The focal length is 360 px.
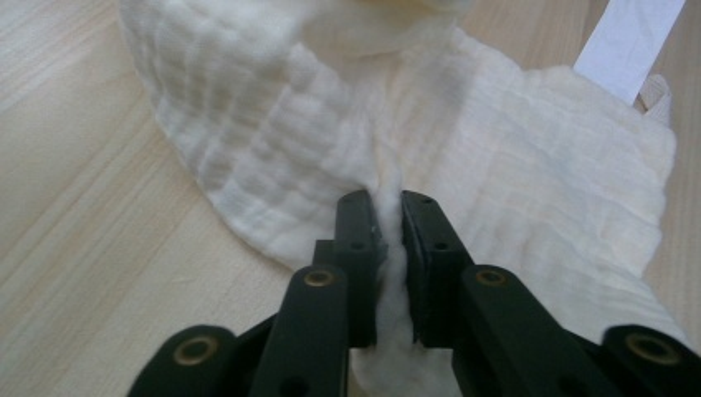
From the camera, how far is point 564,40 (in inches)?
6.59

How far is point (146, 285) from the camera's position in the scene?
10.1 cm

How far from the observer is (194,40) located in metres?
0.08

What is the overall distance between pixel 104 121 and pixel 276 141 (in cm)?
7.5

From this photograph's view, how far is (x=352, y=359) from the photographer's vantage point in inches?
3.13

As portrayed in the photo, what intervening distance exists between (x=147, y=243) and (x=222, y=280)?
0.083 ft

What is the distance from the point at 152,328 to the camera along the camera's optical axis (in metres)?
0.10

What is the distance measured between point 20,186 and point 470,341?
0.14 meters

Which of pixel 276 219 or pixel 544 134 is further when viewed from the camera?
pixel 544 134

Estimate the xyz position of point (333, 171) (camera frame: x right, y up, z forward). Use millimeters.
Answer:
(-4, 7, 90)

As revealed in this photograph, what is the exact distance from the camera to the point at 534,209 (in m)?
0.10

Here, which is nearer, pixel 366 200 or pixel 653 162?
pixel 366 200

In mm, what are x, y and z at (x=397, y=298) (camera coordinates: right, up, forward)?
(11, -24, 84)

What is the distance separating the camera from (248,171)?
0.09 meters

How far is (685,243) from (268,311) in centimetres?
14.7

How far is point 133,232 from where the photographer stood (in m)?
0.11

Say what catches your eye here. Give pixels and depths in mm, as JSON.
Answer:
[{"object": "cloth", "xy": [496, 149], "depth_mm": 115}]

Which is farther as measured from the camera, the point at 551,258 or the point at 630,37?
the point at 630,37
